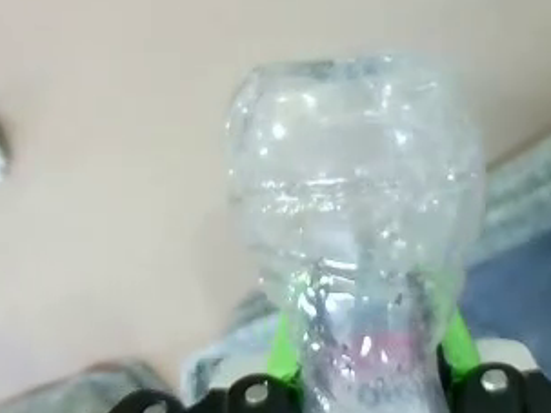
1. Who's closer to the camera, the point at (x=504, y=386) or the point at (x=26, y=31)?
The point at (x=504, y=386).
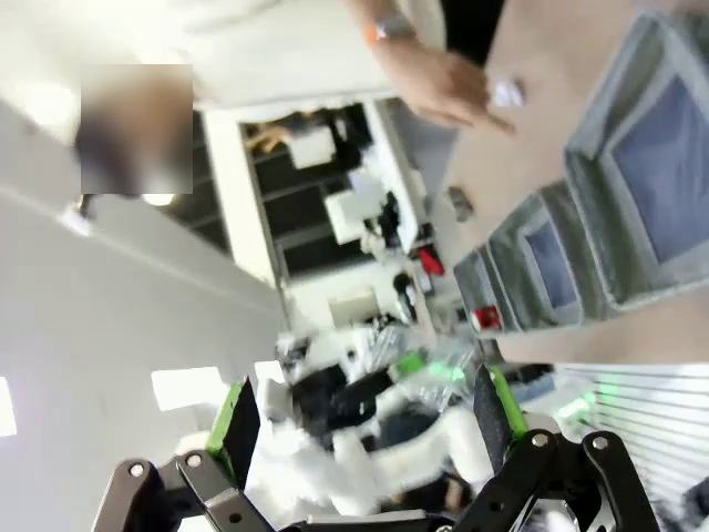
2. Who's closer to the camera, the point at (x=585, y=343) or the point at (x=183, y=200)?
The point at (x=585, y=343).
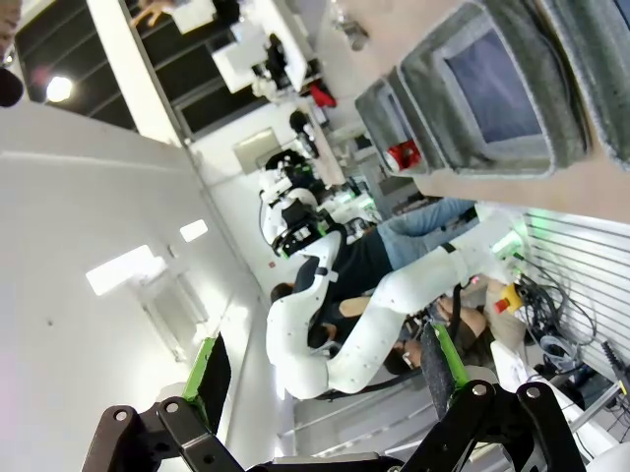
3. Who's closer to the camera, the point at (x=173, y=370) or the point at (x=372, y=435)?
The point at (x=173, y=370).
